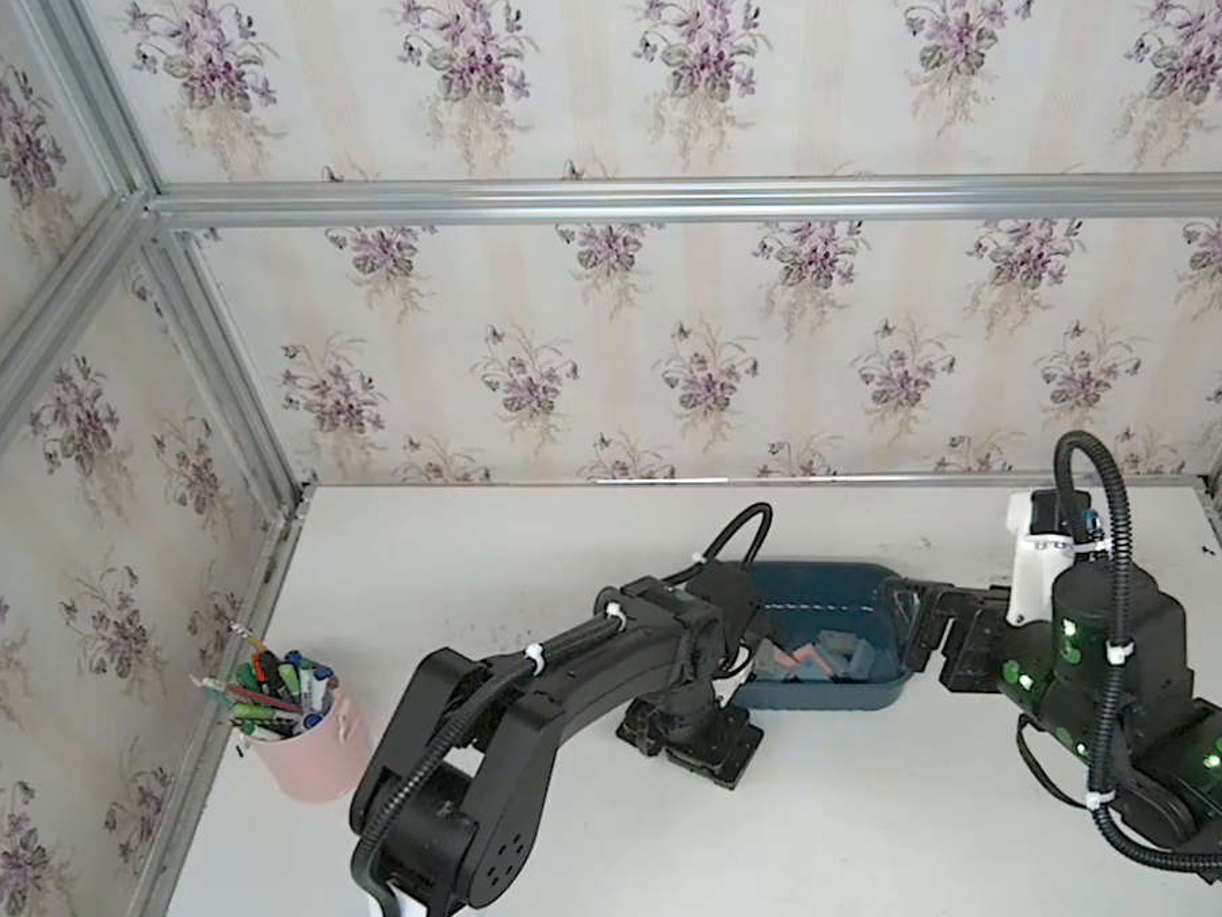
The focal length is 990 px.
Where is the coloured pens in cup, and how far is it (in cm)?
(274, 695), 90.2 cm
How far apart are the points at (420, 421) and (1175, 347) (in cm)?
87.8
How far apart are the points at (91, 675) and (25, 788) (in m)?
0.123
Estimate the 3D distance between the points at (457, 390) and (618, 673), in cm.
62.0
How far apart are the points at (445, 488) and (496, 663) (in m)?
0.695
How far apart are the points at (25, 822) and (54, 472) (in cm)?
29.5
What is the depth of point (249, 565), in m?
1.179
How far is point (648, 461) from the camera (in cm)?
122.7
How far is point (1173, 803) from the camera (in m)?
0.521
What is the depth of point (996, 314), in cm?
110.6
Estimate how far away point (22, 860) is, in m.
0.805
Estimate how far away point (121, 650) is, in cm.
94.1
